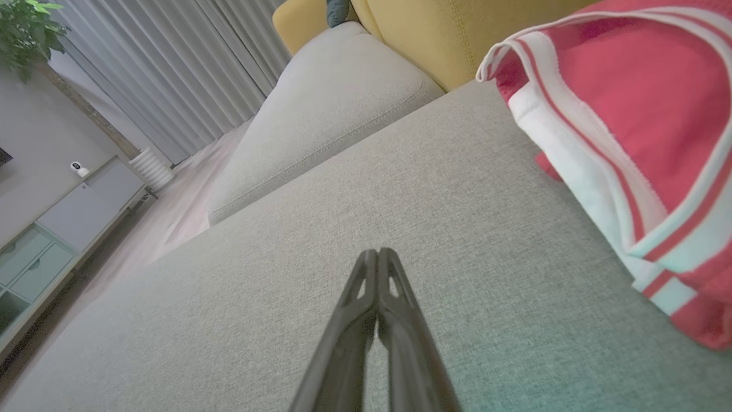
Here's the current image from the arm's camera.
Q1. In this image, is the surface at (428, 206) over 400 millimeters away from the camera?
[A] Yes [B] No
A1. [B] No

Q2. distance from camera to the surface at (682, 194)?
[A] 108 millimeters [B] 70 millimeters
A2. [A] 108 millimeters

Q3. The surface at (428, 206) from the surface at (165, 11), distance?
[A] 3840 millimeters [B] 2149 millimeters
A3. [A] 3840 millimeters

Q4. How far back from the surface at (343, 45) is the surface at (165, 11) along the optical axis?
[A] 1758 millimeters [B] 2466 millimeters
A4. [A] 1758 millimeters

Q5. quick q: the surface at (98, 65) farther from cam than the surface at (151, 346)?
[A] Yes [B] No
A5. [A] Yes

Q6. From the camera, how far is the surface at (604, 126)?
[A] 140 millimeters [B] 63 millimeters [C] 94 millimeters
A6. [A] 140 millimeters

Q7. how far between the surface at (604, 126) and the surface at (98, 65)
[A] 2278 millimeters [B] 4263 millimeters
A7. [B] 4263 millimeters

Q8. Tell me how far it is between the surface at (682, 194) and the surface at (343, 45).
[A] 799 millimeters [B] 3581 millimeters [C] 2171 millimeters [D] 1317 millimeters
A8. [D] 1317 millimeters

